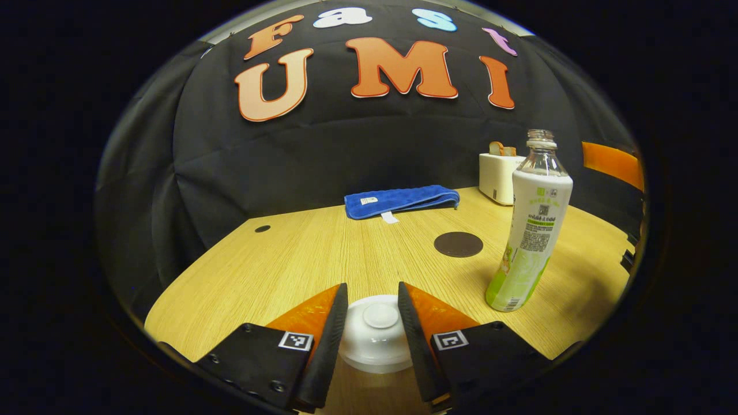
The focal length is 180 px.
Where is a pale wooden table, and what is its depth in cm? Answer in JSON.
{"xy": [300, 253], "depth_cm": 36.6}
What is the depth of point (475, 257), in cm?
26.9
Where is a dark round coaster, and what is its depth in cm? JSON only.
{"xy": [459, 244], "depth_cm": 31.7}
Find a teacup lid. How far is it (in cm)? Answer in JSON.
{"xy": [376, 331], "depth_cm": 10.2}
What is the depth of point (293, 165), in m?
0.576
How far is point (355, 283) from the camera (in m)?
0.261
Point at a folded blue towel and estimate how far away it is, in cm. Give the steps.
Pixel: (402, 200)
Opposite edges: (345, 210), (460, 199)
Size in the image = √((460 - 345)² + (210 - 199)²) = 116 px
Physical size ≈ 34.4 cm
Distance from the camera = focal length · physical size / size in the image = 180 · 34.4 / 116 = 53.4 cm
